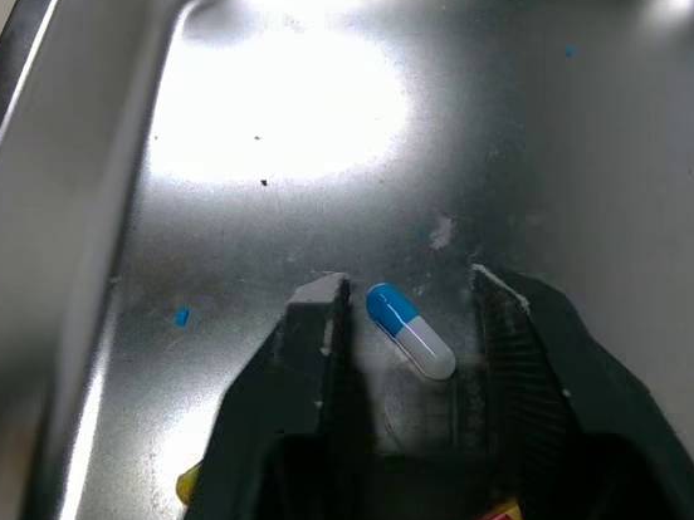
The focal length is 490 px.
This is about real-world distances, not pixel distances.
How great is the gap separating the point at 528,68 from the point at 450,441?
0.097 metres

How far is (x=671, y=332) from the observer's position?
97 millimetres

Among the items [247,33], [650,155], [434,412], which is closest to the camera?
[434,412]

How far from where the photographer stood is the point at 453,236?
0.358ft

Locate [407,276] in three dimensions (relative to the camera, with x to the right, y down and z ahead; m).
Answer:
(0.013, 0.004, 0.106)

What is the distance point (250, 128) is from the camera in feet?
0.408

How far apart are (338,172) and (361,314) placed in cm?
3.6

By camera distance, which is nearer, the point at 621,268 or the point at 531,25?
the point at 621,268

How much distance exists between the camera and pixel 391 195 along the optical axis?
0.114 meters

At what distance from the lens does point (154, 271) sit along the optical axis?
10.9cm

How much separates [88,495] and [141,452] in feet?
0.036

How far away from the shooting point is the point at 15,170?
0.340ft

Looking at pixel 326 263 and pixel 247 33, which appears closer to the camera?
pixel 326 263

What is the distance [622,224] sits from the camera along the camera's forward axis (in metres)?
0.108

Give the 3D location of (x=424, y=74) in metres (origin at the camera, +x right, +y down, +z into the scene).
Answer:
(0.021, -0.049, 0.129)

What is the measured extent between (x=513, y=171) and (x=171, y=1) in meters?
0.108

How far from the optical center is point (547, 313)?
0.235 feet

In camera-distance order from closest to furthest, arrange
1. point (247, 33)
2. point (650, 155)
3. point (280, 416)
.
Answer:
1. point (280, 416)
2. point (650, 155)
3. point (247, 33)

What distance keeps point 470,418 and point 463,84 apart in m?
0.084

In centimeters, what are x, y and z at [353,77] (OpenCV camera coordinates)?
(0.2, -4.9, 13.0)

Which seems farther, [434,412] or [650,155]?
[650,155]

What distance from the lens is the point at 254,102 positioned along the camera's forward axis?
12.8 centimetres
